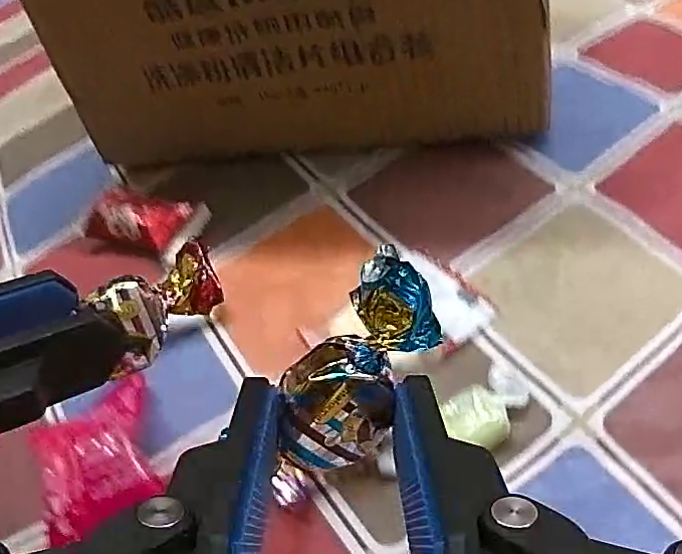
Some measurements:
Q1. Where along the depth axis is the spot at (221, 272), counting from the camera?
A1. roughly 26.1 cm

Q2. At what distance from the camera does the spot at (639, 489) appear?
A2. roughly 16.6 cm

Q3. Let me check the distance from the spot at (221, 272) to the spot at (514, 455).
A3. roughly 14.3 cm

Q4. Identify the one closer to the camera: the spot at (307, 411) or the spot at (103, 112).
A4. the spot at (307, 411)

